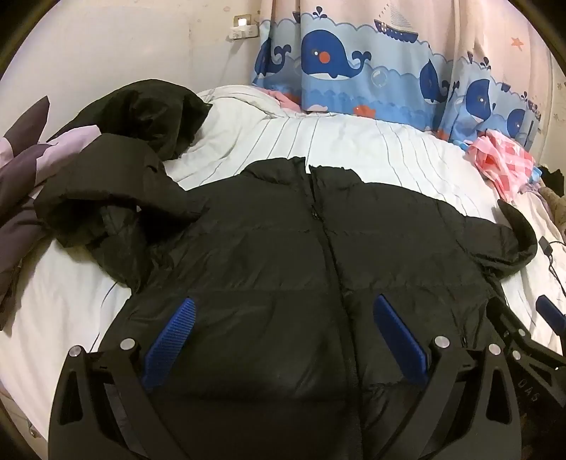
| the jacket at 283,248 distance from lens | 25.5 cm |
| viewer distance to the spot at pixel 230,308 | 18.4 cm |
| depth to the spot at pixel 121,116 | 27.8 cm |
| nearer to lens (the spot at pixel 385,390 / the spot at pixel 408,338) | the spot at pixel 408,338 |
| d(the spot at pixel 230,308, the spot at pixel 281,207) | 18.0 cm |
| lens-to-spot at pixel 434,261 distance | 24.0 cm |
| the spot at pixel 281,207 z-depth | 32.2 cm |
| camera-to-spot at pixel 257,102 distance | 66.8 cm |
